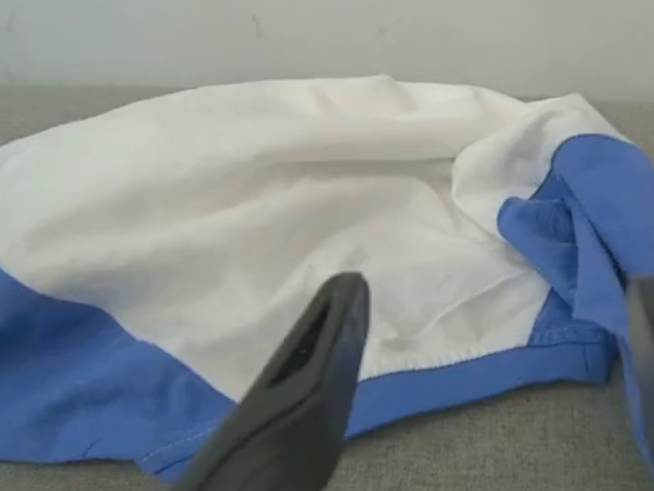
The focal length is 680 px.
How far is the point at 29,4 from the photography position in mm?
666

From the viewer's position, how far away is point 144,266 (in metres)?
0.277

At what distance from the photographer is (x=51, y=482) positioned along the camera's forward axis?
24.7 centimetres

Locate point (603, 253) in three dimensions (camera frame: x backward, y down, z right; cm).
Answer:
(-23.9, 0.2, 10.2)

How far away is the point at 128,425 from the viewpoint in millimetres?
248

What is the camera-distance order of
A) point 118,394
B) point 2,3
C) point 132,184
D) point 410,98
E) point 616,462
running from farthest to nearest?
point 2,3 → point 410,98 → point 132,184 → point 118,394 → point 616,462

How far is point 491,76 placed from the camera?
56.0 cm

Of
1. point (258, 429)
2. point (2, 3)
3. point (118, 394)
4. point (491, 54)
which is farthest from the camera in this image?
point (2, 3)

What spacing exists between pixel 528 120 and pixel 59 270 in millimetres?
197

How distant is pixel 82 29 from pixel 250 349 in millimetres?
498

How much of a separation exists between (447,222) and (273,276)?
83 mm

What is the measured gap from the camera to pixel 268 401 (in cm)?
8.5

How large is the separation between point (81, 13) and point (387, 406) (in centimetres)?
53.9

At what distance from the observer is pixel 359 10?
22.26 inches

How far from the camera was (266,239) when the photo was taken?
0.942ft

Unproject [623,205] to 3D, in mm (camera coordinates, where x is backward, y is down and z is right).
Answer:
(-239, -16, 110)

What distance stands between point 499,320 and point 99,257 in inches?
5.90

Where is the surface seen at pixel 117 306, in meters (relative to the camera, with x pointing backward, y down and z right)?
(-0.278, 0.023, -0.075)

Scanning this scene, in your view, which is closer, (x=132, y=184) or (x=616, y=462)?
(x=616, y=462)

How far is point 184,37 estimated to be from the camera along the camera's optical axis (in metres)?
0.635

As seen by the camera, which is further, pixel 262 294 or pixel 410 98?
pixel 410 98

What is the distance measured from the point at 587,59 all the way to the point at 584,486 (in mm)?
413
